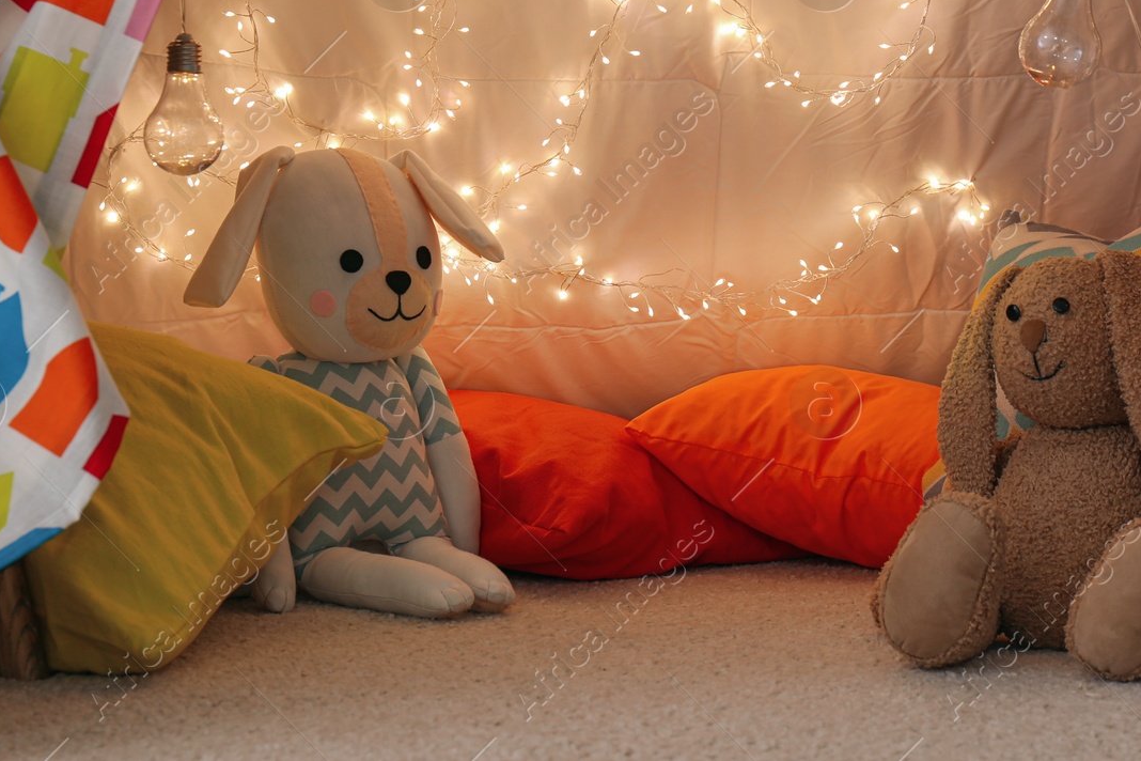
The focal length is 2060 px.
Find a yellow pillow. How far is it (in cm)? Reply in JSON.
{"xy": [170, 509], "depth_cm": 152.0}
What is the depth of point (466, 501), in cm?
173.9
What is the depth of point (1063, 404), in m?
1.544
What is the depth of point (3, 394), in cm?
131.7
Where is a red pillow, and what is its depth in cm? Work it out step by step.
Pixel: (589, 496)
Opposite edges: (466, 438), (791, 558)
Apparent size = √((791 − 466)² + (558 − 438)²) = 346 px
True size ≈ 29.6 cm
Distance from the camera = focal length × true size ÷ apparent size = 2060 × 29.6 ÷ 346 = 176.2 cm
